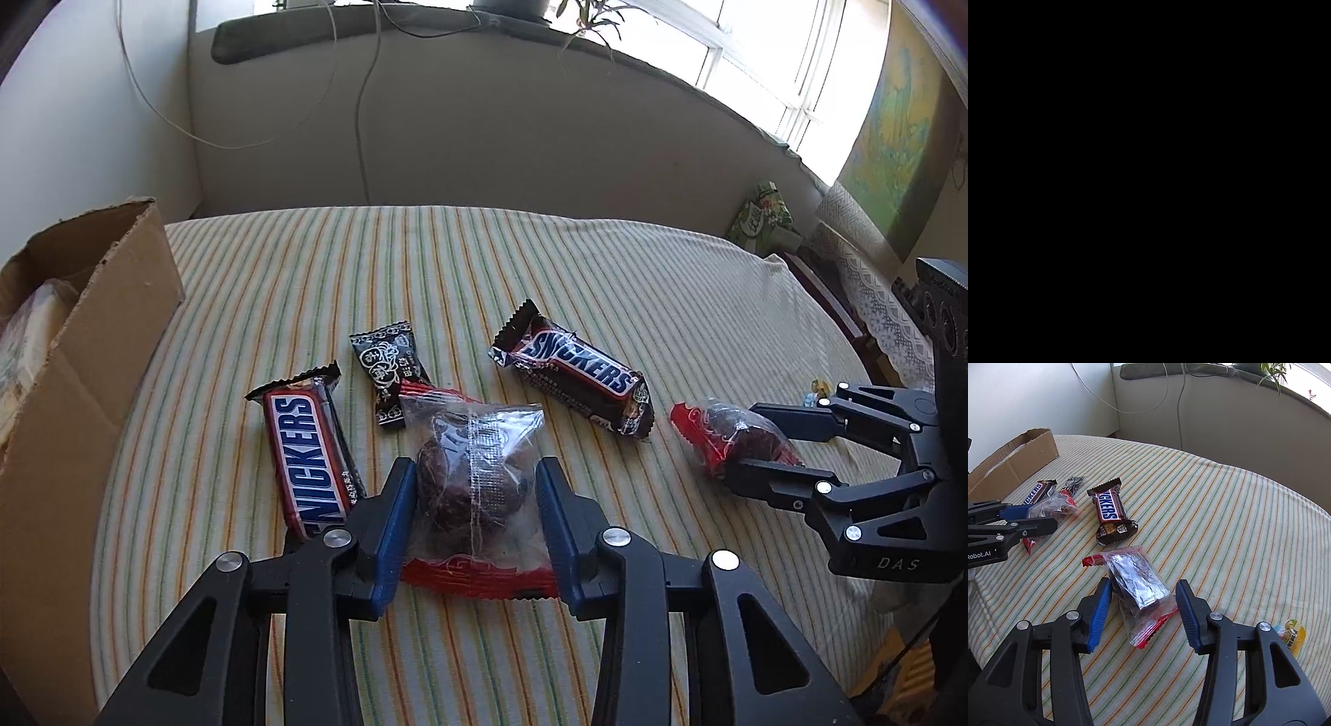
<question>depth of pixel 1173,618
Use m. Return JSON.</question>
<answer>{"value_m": 0.121}</answer>
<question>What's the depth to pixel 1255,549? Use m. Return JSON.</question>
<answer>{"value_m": 0.148}</answer>
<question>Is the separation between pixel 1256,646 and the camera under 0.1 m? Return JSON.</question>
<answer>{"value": true}</answer>
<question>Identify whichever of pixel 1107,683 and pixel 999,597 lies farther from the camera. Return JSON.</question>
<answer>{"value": "pixel 999,597"}</answer>
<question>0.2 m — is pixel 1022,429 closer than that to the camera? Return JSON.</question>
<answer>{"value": false}</answer>
